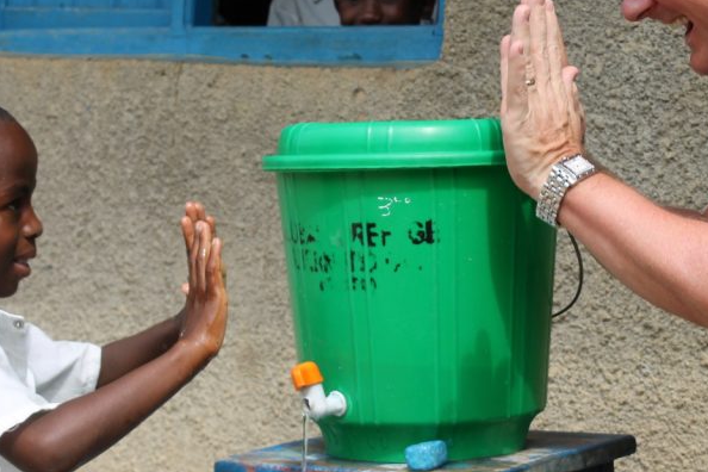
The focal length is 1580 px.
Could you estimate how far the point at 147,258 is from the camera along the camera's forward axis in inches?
160

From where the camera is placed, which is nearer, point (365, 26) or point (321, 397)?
point (321, 397)

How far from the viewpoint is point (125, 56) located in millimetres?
4156

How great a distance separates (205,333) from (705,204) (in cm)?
132

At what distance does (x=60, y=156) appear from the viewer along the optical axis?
4198 millimetres

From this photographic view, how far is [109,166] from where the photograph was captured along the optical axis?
4.12 metres

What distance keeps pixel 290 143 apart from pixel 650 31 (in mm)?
1267

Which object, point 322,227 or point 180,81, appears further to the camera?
point 180,81

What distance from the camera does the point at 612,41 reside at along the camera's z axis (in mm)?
3362

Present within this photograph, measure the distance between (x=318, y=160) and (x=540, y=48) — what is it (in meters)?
0.35

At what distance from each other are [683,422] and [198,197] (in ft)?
4.49

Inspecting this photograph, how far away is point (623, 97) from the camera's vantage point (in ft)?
11.0

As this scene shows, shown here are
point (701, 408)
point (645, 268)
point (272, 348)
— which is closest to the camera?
point (645, 268)

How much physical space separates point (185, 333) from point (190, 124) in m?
1.71

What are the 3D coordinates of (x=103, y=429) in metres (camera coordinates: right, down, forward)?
(-0.35, 0.27, 2.22)

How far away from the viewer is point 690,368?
3.26m

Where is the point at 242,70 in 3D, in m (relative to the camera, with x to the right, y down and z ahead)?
(-0.27, -0.41, 3.90)

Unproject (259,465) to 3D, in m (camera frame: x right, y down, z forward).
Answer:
(-0.14, 0.34, 2.32)

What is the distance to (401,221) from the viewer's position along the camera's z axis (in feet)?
7.30

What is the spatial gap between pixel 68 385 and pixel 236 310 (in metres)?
1.25

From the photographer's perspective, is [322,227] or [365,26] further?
[365,26]

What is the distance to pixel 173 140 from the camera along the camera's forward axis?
4002mm

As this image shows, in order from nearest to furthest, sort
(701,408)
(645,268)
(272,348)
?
(645,268), (701,408), (272,348)
